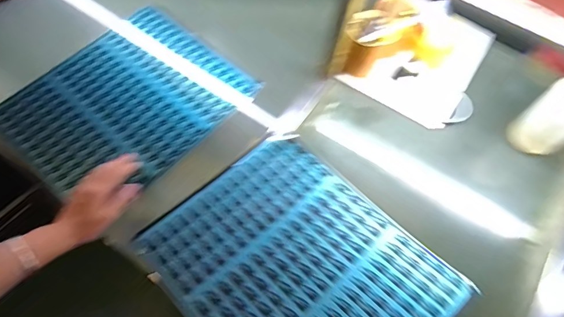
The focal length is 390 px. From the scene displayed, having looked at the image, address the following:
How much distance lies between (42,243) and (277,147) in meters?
0.396

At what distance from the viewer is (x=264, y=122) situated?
74.7 cm

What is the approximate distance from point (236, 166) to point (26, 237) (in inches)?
12.91

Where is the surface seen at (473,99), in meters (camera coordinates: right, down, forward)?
(0.380, -0.118, 0.801)

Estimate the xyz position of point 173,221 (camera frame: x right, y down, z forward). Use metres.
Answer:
(-0.174, 0.101, 0.622)

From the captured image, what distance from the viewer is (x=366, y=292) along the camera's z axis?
56.6 cm

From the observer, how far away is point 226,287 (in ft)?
1.837

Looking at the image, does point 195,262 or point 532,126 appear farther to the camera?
point 532,126

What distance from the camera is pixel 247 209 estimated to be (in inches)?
25.30

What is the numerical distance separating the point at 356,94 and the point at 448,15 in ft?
0.755

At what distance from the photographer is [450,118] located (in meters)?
0.770

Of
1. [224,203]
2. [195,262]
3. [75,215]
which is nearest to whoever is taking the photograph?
[75,215]

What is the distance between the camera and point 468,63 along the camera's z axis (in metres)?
0.829

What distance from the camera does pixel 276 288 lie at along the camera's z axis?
56.5 centimetres

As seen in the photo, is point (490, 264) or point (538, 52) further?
point (538, 52)

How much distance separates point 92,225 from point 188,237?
0.468 feet

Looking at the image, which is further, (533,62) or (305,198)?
(533,62)

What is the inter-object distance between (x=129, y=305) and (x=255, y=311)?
0.384 meters

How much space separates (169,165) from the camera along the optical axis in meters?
0.692

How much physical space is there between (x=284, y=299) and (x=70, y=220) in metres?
0.315

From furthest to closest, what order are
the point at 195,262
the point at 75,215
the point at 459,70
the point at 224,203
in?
the point at 459,70 > the point at 224,203 > the point at 195,262 > the point at 75,215

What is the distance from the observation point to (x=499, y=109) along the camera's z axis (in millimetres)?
794

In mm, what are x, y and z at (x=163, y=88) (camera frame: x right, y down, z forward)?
(-233, -138, 758)
